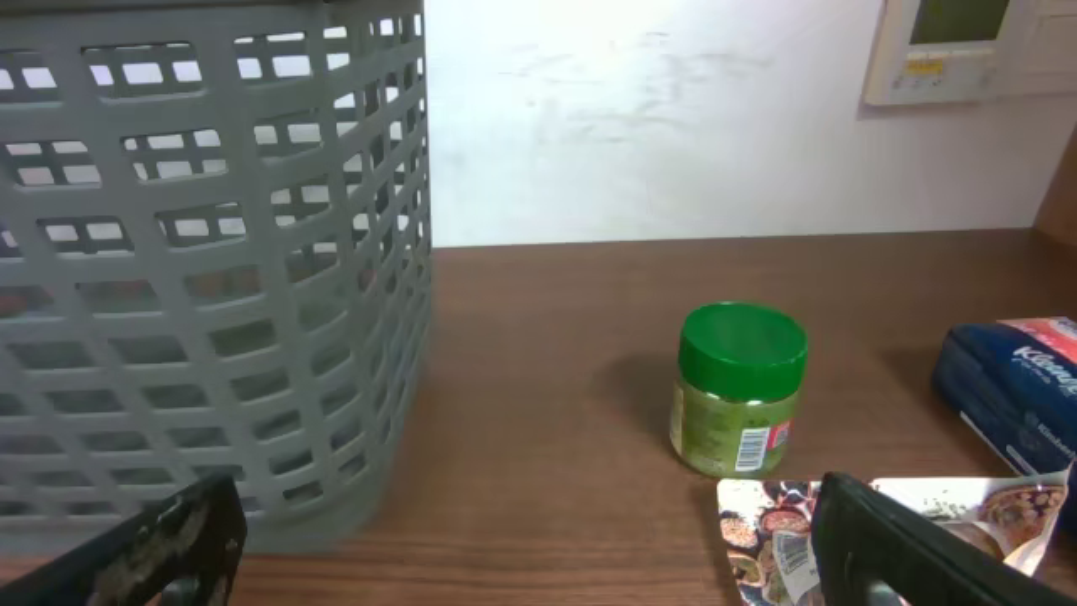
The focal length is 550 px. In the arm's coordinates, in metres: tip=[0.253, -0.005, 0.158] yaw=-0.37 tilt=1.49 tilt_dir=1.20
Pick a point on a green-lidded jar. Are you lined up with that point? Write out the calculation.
Green-lidded jar: at (742, 354)
Spot straight below the gripper: below the picture
Offset right in the picture ≈ 0.101 m
Offset up in the picture ≈ 0.163 m
Picture right, in the arm's axes = (cos(yaw), sin(yaw)) = (cos(-0.37), sin(-0.37)) = (0.932, -0.362)
Picture up, in the arm's axes = (-sin(yaw), cos(yaw)) = (0.362, 0.932)
Move = offset right × picture right + offset up × picture up = 0.101 × (0.932, -0.362) + 0.163 × (0.362, 0.932) = (0.153, 0.115) m
Goal = tip + move = (0.253, -0.005) + (0.153, 0.115) = (0.406, 0.110) m
Distance to move = √(0.153² + 0.115²) = 0.191 m
Lined up (within 0.02 m)? 0.191 ≥ 0.02, so no
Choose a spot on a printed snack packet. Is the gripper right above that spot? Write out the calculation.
Printed snack packet: at (997, 512)
Spot straight below the gripper: below the picture
Offset right in the picture ≈ 0.185 m
Offset up in the picture ≈ 0.089 m
Picture right, in the arm's axes = (cos(yaw), sin(yaw)) = (cos(-0.37), sin(-0.37)) = (0.932, -0.362)
Picture up, in the arm's axes = (-sin(yaw), cos(yaw)) = (0.362, 0.932)
Move = offset right × picture right + offset up × picture up = 0.185 × (0.932, -0.362) + 0.089 × (0.362, 0.932) = (0.205, 0.016) m
Goal = tip + move = (0.253, -0.005) + (0.205, 0.016) = (0.458, 0.011) m
Distance to move = √(0.205² + 0.016²) = 0.206 m
Lined up (within 0.02 m)? 0.206 ≥ 0.02, so no
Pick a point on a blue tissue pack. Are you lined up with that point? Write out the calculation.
Blue tissue pack: at (1003, 377)
Spot straight below the gripper: below the picture
Offset right in the picture ≈ 0.263 m
Offset up in the picture ≈ 0.187 m
Picture right, in the arm's axes = (cos(yaw), sin(yaw)) = (cos(-0.37), sin(-0.37)) = (0.932, -0.362)
Picture up, in the arm's axes = (-sin(yaw), cos(yaw)) = (0.362, 0.932)
Move = offset right × picture right + offset up × picture up = 0.263 × (0.932, -0.362) + 0.187 × (0.362, 0.932) = (0.313, 0.079) m
Goal = tip + move = (0.253, -0.005) + (0.313, 0.079) = (0.566, 0.074) m
Distance to move = √(0.313² + 0.079²) = 0.323 m
Lined up (within 0.02 m)? 0.323 ≥ 0.02, so no
